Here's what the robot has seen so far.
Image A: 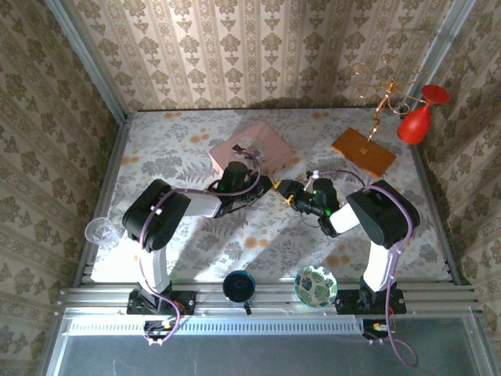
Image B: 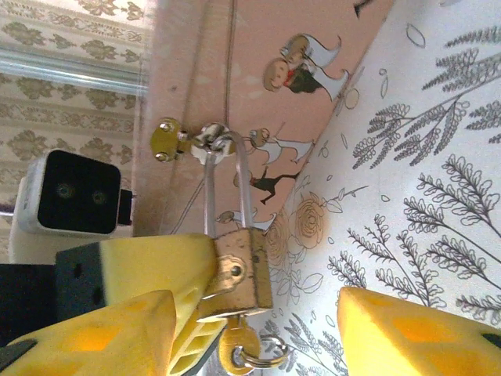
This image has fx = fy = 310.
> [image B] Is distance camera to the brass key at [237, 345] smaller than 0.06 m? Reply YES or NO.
NO
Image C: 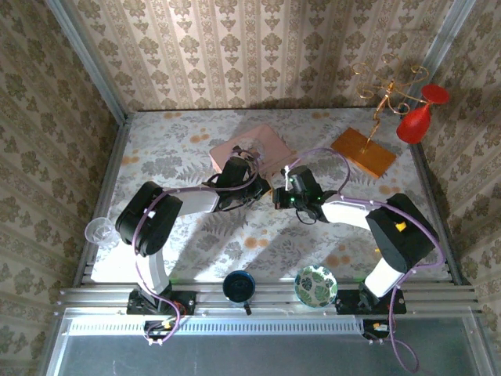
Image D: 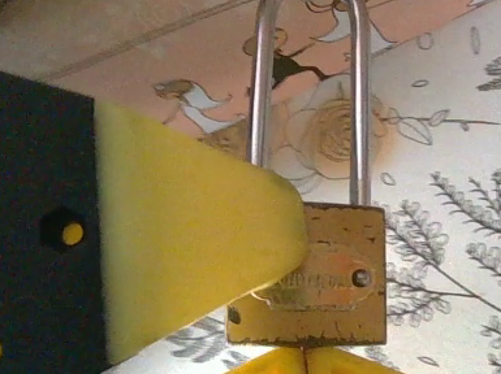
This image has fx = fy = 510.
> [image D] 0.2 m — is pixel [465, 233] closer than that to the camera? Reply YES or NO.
YES
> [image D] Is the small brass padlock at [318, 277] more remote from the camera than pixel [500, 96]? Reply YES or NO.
NO
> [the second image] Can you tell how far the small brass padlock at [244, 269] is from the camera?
0.094 m
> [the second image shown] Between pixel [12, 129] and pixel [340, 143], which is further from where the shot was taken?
pixel [12, 129]
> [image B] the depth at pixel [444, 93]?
0.096 m
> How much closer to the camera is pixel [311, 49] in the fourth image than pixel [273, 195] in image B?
0.036 m
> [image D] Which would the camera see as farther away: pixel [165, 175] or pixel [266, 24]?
pixel [266, 24]
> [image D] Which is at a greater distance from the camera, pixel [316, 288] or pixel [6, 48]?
pixel [6, 48]
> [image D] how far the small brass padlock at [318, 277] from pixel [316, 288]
0.002 m
